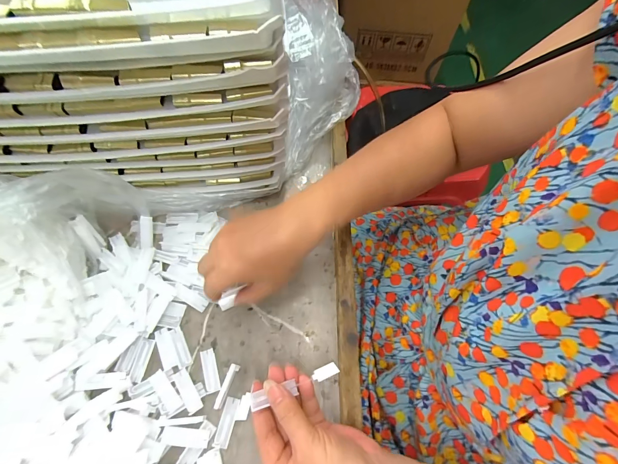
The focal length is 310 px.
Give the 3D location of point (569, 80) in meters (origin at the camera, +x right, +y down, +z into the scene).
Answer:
(0.189, -0.110, 0.224)

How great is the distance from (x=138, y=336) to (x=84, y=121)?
211 millimetres

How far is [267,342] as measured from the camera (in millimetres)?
337

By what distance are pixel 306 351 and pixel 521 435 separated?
7.71 inches

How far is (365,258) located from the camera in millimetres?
445

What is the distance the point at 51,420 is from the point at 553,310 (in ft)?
1.307

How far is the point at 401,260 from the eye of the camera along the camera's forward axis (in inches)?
16.10

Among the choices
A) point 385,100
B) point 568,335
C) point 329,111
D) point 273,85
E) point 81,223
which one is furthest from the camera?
point 385,100

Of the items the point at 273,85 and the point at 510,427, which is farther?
the point at 273,85

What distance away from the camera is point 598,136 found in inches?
7.37

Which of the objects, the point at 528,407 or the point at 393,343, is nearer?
the point at 528,407

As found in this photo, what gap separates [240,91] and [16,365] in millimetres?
322

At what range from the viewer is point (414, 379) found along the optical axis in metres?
0.343

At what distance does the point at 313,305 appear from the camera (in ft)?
1.160

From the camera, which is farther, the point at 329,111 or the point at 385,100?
the point at 385,100

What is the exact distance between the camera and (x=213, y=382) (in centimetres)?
31.4

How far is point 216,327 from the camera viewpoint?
1.116 ft

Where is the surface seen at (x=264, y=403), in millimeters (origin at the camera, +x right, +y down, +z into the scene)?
(-38, 145, 261)

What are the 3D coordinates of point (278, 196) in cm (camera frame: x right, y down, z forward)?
(-4.1, -4.7, 41.2)

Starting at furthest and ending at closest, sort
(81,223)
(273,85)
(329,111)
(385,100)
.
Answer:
1. (385,100)
2. (329,111)
3. (81,223)
4. (273,85)

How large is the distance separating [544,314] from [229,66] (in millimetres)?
276

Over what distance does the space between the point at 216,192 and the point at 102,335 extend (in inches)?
7.57

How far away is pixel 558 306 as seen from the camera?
170 mm
